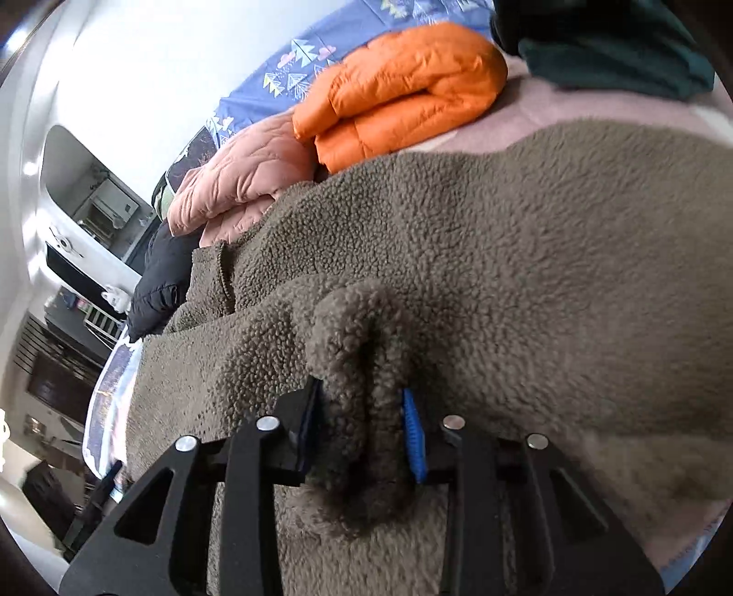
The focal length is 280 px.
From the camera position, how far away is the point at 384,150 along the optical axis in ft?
0.859

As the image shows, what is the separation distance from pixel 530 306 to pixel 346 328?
0.245 ft

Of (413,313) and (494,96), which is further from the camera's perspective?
(494,96)

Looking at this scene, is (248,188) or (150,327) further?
(150,327)

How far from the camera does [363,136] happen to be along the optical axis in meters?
0.264

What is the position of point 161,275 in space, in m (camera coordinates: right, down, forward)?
(-0.337, -0.039, 0.385)

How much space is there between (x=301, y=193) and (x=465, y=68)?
0.681ft

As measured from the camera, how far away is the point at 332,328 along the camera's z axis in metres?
0.101

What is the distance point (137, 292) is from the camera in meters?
0.401

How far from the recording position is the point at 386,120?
246mm

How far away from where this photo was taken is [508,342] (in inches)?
3.98

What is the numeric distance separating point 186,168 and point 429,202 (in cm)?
160.0

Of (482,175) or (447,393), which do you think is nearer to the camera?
(447,393)

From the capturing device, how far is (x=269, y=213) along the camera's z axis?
29.8 cm

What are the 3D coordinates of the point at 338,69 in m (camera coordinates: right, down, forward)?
(-0.030, -0.270, 0.252)

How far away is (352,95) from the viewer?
23.3cm

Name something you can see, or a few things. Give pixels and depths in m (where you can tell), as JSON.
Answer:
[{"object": "orange puffer jacket", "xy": [403, 87], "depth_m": 0.214}, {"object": "pink blanket", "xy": [572, 106]}, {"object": "black puffer jacket", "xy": [160, 274], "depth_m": 0.386}, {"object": "pink quilted jacket", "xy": [242, 179], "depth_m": 0.301}, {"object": "dark green garment", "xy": [614, 60]}, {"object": "brown fleece jacket", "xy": [481, 256], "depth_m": 0.128}]

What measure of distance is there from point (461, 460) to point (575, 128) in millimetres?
178
